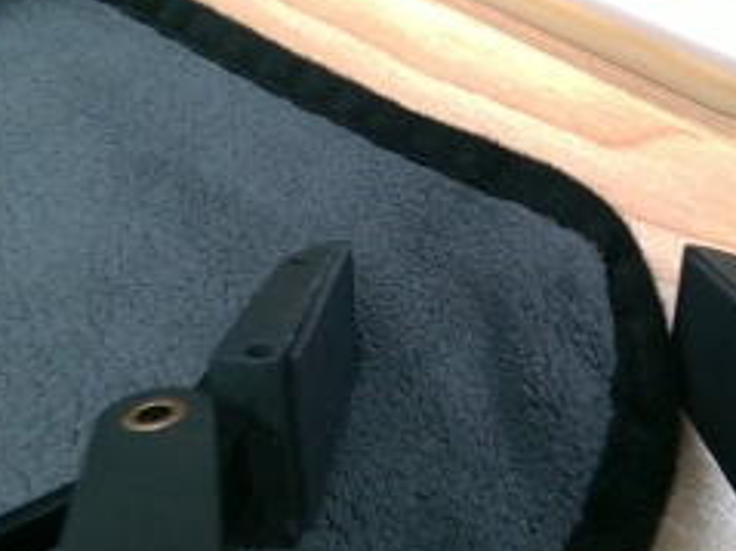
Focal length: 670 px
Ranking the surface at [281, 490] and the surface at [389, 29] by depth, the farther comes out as the surface at [389, 29].
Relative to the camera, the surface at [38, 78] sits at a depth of 6.1 inches.
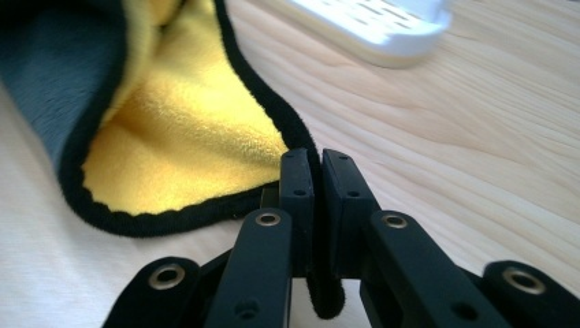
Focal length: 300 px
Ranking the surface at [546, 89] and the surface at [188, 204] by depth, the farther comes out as the surface at [546, 89].
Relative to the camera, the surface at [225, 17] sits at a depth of 7.6 inches.
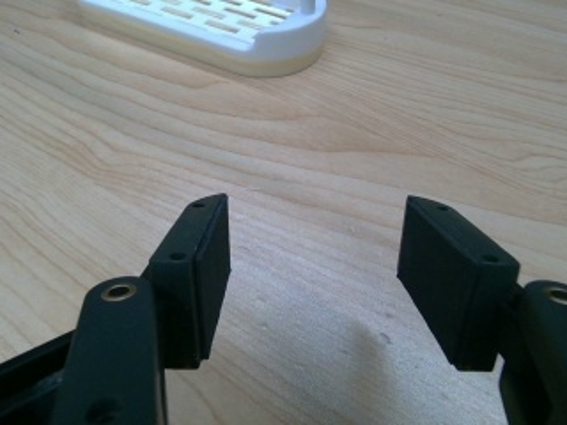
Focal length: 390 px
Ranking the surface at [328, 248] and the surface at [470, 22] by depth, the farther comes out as the surface at [470, 22].
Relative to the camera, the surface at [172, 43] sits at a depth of 8.4 inches.
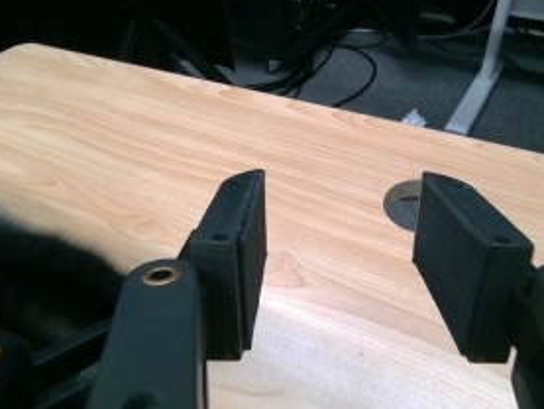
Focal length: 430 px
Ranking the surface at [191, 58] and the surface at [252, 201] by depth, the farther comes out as the surface at [191, 58].
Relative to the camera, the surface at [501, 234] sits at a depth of 2.9 inches.
